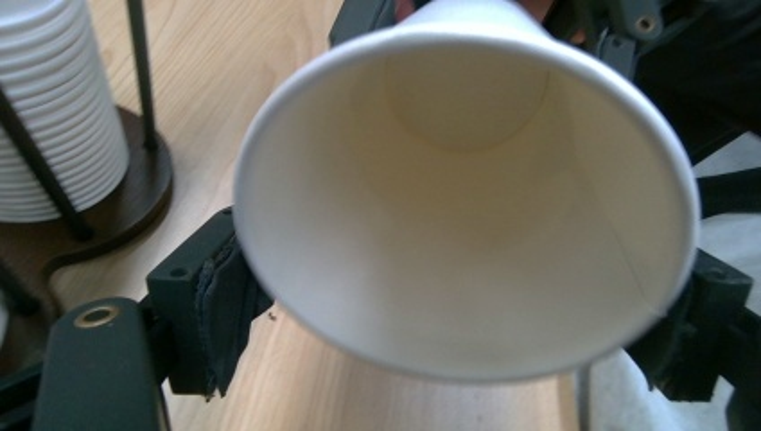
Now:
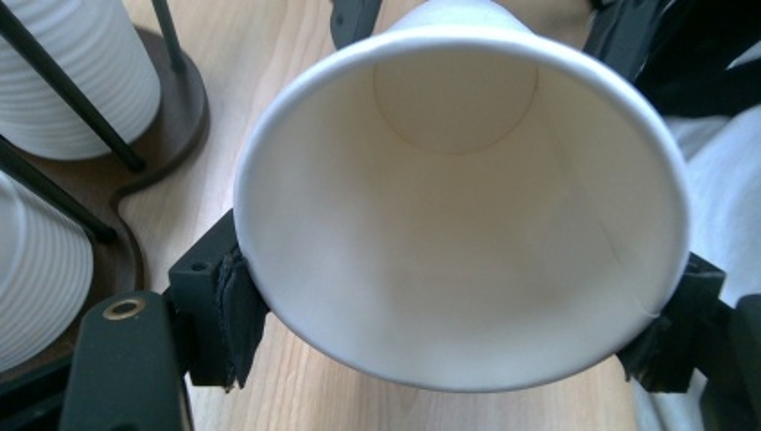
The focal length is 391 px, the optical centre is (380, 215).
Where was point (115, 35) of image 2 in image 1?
[94, 109]
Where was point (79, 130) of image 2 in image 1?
[30, 193]
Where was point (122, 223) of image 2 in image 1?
[50, 295]
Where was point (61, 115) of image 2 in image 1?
[15, 176]
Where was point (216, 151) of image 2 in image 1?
[172, 229]
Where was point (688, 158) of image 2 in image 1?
hidden
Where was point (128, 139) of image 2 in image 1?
[81, 207]
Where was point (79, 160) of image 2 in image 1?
[20, 224]
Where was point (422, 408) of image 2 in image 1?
out of view
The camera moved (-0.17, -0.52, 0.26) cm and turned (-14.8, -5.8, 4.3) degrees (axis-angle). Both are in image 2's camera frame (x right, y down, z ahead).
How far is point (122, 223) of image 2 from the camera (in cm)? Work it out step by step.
Same point in image 1: (50, 295)
Lens distortion: small
Without the rotation = (50, 295) rotated by (14.8, 5.8, -4.3) degrees = (122, 212)
Parallax in y = 212 − 223 = -11 px
Pixels from centre = 212 − 215 = -3 px
Depth = (focal length × move down − pixels from centre × move ahead) / parallax = (391 × (-0.52) − (-3) × 0.26) / (-11) = (-203.32 − (-0.78)) / (-11) = -202.54 / (-11) = 18.4 cm
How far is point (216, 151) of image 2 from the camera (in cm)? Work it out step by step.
Same point in image 1: (172, 229)
Lens distortion: small
Without the rotation = (172, 229) rotated by (14.8, 5.8, -4.3) degrees = (215, 142)
Parallax in y = 142 − 151 = -9 px, too small to triangulate
Depth by eye ≈ 21.7 cm
